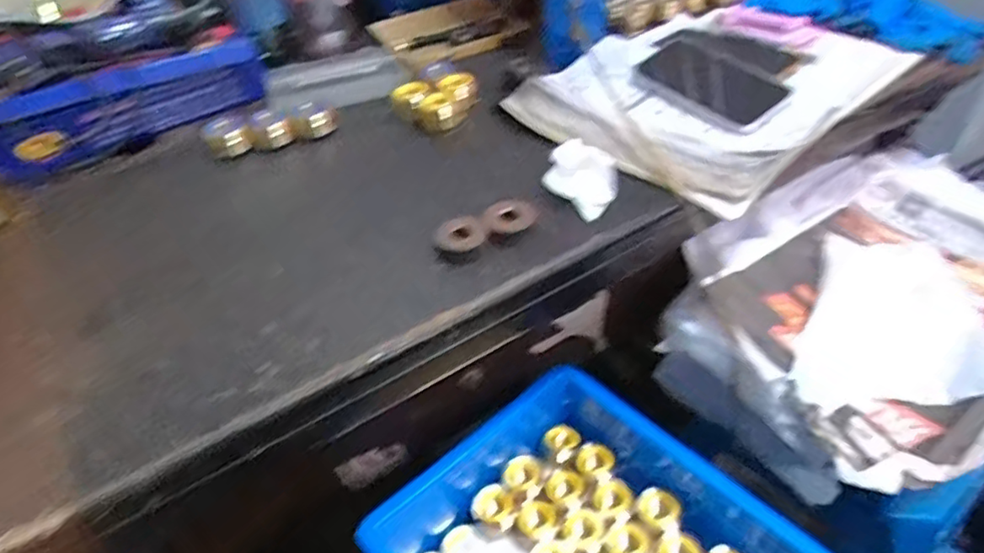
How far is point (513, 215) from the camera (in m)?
0.481
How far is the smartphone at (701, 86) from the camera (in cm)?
60.0
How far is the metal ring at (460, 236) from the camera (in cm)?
47.4
